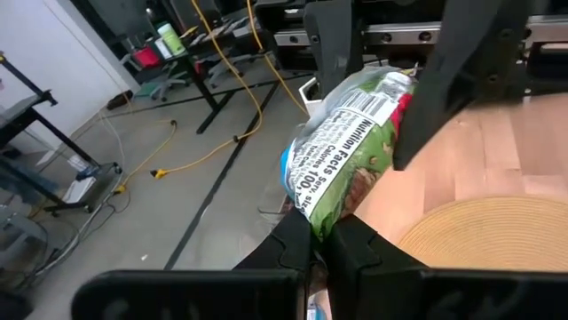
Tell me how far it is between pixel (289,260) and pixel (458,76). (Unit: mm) ~129 mm
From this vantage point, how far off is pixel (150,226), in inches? ~92 in
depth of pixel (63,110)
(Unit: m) ~4.41 m
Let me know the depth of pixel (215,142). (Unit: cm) ~292 cm
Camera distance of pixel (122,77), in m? ~5.00 m
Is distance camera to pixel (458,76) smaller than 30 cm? Yes
